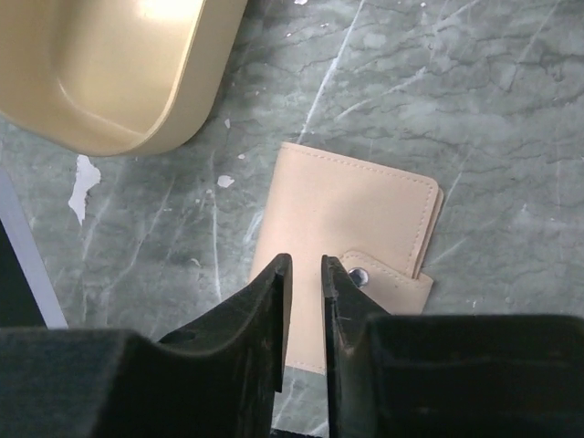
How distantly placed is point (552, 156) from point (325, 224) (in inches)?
4.23

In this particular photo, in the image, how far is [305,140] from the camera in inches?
7.57

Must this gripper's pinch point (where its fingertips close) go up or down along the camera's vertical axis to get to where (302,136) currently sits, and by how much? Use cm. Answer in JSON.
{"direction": "up", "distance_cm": 5.8}

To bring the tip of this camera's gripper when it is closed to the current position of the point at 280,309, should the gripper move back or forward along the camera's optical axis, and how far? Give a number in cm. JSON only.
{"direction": "back", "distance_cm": 4.0}

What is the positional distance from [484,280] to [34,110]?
0.226 m

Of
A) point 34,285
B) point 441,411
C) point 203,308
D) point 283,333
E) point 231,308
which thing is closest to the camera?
point 441,411

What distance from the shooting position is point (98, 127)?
210mm

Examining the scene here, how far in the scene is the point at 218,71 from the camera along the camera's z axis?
18.1 centimetres

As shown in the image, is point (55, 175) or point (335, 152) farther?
point (55, 175)

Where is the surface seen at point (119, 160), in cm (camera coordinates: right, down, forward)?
(-9.1, -3.1, 21.7)

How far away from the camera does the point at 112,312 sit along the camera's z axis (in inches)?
9.18

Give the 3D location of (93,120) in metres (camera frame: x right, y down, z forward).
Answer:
(-0.103, -0.051, 0.212)

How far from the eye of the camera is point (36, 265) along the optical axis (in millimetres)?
138

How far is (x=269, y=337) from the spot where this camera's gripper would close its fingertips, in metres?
0.060

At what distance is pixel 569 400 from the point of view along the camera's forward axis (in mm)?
28

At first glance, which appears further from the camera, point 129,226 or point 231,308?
point 129,226

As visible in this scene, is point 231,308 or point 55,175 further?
point 55,175

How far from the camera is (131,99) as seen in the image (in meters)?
0.207

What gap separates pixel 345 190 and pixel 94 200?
5.45 inches

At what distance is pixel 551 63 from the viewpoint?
162 millimetres

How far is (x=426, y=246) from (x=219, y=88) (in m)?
0.127

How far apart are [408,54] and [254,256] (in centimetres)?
12.2

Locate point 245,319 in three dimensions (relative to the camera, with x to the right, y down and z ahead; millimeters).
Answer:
(-10, 22, 86)

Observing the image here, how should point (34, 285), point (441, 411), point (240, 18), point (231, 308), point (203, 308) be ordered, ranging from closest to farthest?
1. point (441, 411)
2. point (231, 308)
3. point (34, 285)
4. point (240, 18)
5. point (203, 308)

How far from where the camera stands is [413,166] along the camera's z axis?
18.2cm

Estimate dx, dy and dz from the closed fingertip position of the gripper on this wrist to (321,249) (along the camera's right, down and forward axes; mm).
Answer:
(9, -3, 46)

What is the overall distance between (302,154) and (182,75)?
6.4cm
